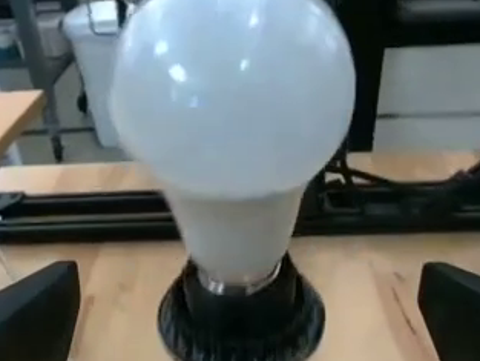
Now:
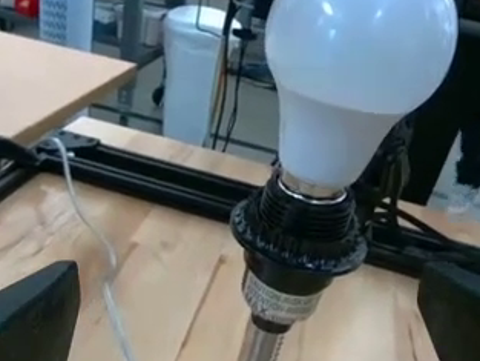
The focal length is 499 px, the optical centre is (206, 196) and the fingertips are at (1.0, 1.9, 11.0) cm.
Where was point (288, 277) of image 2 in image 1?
out of view
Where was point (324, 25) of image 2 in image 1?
[179, 98]
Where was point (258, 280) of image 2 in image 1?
out of view
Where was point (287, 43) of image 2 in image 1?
[145, 122]
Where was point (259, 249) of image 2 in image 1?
out of view
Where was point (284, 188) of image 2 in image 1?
[207, 286]
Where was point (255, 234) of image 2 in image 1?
[189, 344]
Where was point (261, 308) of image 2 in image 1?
out of view
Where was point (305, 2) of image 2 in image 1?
[149, 67]
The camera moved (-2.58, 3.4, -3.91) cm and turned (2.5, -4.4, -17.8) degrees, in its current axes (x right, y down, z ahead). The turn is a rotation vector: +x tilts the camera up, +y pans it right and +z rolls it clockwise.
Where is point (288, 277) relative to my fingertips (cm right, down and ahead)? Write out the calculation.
In image 1: out of view, so can't triangulate
Estimated depth ~ 18.9 cm
Right of the camera = (x - centre x) * depth / focal length = (288 - 206) * 18.9 / 499 = 3.1 cm
Down from the camera = (y - centre y) * depth / focal length = (277 - 196) * 18.9 / 499 = 3.1 cm
Offset = (right, down, depth) - fingertips = (3.1, 3.1, 18.9) - (1.0, 1.9, 11.0) = (2.1, 1.2, 7.9) cm
Between the fingers? no
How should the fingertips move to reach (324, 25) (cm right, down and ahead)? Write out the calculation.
In image 1: (179, 98)
Lens distortion: small
Corrected for the turn = (179, 98) rotated by (-2.5, 4.4, 17.8) degrees = (245, 122)
Shift in y = 122 - 25 = 97 px
Pixels from centre = 122 - 196 = -74 px
Depth = (focal length * move down - pixels from centre * move ahead) / shift = (499 * 3.4 - (-74) * (-3.91)) / 97 = (1696.6 - 289.34) / 97 = 1407.26 / 97 = 14.5 cm
Right of the camera = (x - centre x) * depth / focal length = (324 - 206) * 14.5 / 499 = 3.4 cm
Down from the camera = (y - centre y) * depth / focal length = (25 - 196) * 14.5 / 499 = -5.0 cm
Offset = (right, down, depth) - fingertips = (3.4, -5.0, 14.5) - (1.0, 1.9, 11.0) = (2.4, -6.9, 3.5) cm
Between the fingers? no
